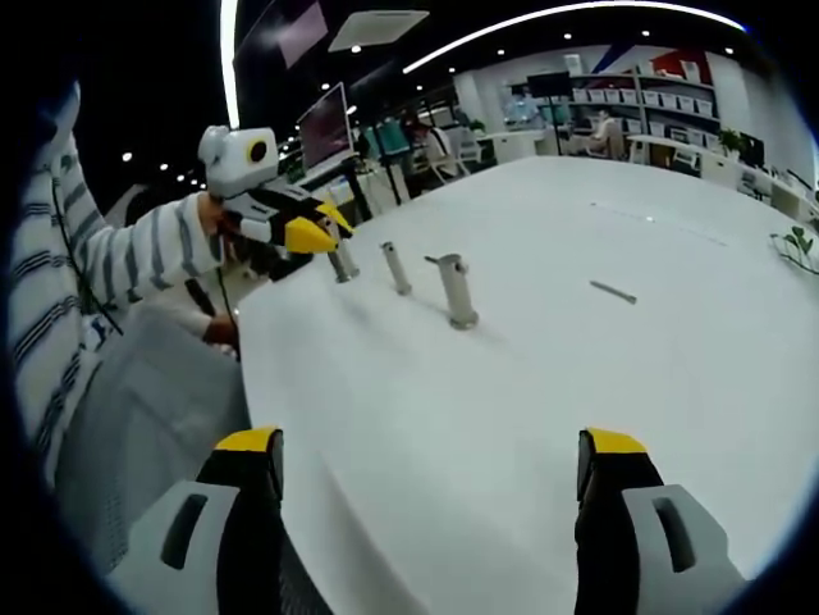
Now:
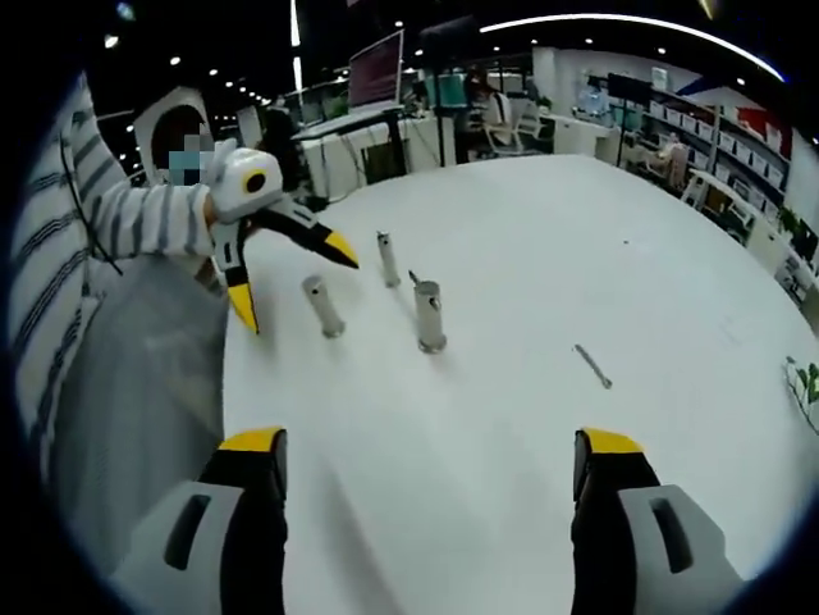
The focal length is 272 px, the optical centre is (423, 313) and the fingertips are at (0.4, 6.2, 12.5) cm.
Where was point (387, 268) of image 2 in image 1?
[396, 278]
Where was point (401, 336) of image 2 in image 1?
[429, 324]
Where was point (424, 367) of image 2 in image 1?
[463, 341]
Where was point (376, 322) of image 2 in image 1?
[399, 321]
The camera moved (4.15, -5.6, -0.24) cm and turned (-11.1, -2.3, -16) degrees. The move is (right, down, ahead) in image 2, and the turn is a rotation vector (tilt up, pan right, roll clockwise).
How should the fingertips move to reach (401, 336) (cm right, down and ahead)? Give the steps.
Match in image 1: (429, 324)
Lens distortion: small
Without the rotation = (429, 324) rotated by (11.1, 2.3, 16) degrees = (444, 274)
Shift in y = 274 - 336 = -62 px
Pixels from centre = 274 - 313 = -39 px
Depth = (focal length * move down - pixels from centre * move ahead) / shift = (272 * (-5.6) - (-39) * (-0.24)) / (-62) = (-1523.2 - 9.36) / (-62) = -1532.56 / (-62) = 24.7 cm
Right of the camera = (x - centre x) * depth / focal length = (401 - 423) * 24.7 / 272 = -2.0 cm
Down from the camera = (y - centre y) * depth / focal length = (336 - 313) * 24.7 / 272 = 2.1 cm
From the fingertips = (right, down, depth) - fingertips = (-2.0, 2.1, 24.7) - (0.4, 6.2, 12.5) = (-2.4, -4.1, 12.2) cm
Between the fingers? no
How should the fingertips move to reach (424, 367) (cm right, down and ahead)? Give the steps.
Match in image 1: (463, 341)
Lens distortion: small
Without the rotation = (463, 341) rotated by (11.1, 2.3, 16) degrees = (472, 300)
Shift in y = 300 - 367 = -67 px
Pixels from centre = 300 - 313 = -13 px
Depth = (focal length * move down - pixels from centre * move ahead) / shift = (272 * (-5.6) - (-13) * (-0.24)) / (-67) = (-1523.2 - 3.12) / (-67) = -1526.32 / (-67) = 22.8 cm
Right of the camera = (x - centre x) * depth / focal length = (424 - 423) * 22.8 / 272 = 0.1 cm
Down from the camera = (y - centre y) * depth / focal length = (367 - 313) * 22.8 / 272 = 4.5 cm
From the fingertips = (right, down, depth) - fingertips = (0.1, 4.5, 22.8) - (0.4, 6.2, 12.5) = (-0.3, -1.7, 10.3) cm
Between the fingers? no
